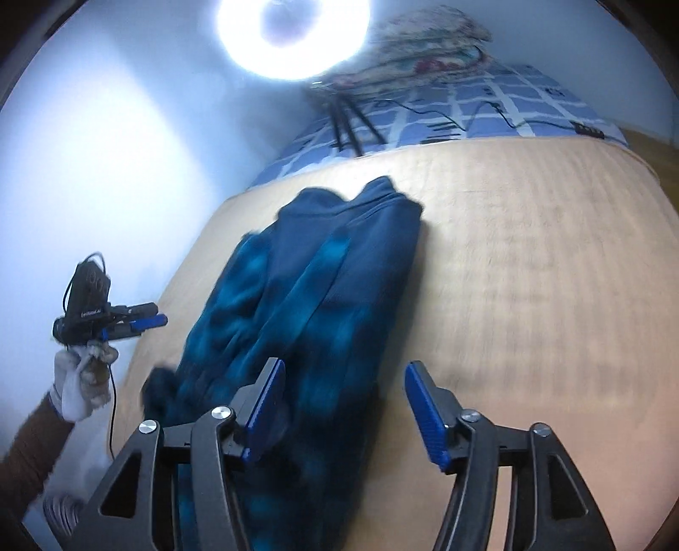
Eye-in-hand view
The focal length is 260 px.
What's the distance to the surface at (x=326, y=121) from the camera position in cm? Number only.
82
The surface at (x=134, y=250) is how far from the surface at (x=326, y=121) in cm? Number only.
77
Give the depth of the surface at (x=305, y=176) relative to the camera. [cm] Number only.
50
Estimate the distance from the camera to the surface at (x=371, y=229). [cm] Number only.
26
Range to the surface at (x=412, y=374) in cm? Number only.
10
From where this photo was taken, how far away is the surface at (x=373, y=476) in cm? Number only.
16
